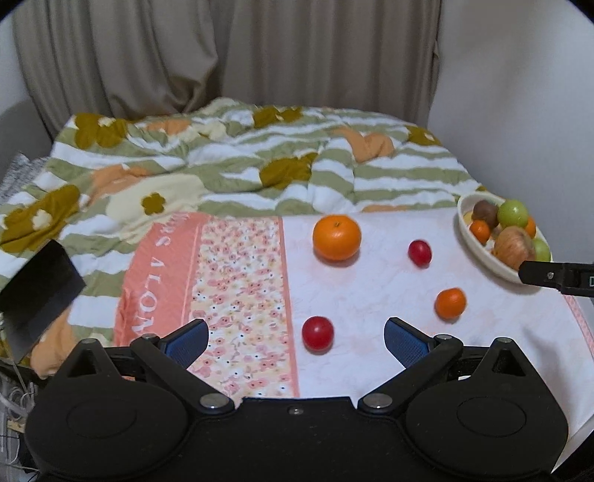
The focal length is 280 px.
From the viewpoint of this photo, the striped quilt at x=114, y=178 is 70 cm away.
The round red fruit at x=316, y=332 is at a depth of 25 cm.
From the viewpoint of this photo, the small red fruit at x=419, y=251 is 32 cm away.
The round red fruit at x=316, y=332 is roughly 3 cm across.
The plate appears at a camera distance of 40 cm.
